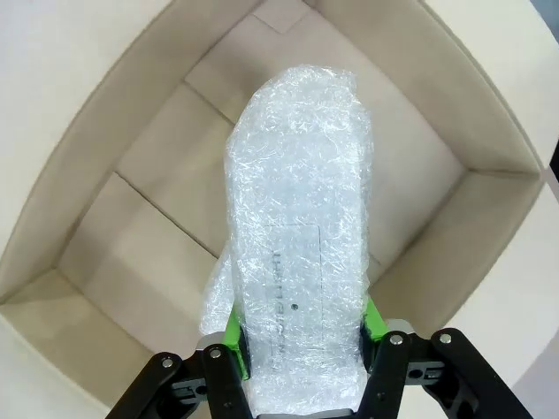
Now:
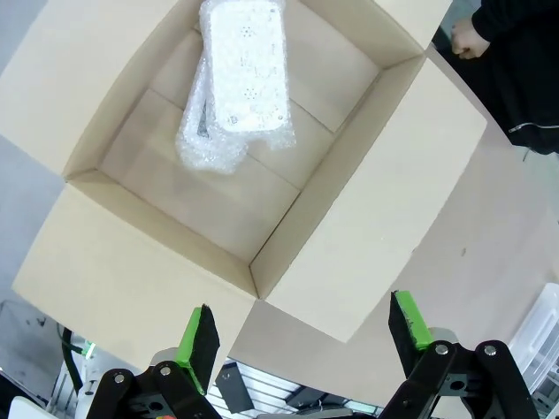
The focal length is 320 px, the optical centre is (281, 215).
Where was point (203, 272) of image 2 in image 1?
out of view
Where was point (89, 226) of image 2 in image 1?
[26, 373]
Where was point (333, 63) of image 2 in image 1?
[397, 156]
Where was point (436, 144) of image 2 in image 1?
[524, 320]
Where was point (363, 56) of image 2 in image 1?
[442, 146]
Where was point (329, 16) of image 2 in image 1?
[401, 80]
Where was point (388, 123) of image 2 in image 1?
[470, 298]
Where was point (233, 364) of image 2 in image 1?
out of view
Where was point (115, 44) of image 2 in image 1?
[29, 131]
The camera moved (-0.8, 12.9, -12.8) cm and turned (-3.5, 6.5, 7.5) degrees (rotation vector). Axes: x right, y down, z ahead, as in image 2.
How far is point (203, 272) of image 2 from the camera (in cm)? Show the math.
In image 1: out of view, so can't triangulate
Estimated depth: about 32.8 cm
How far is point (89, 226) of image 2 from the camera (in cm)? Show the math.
In image 1: (26, 373)
Lens distortion: too large to triangulate
Estimated depth: about 28.2 cm
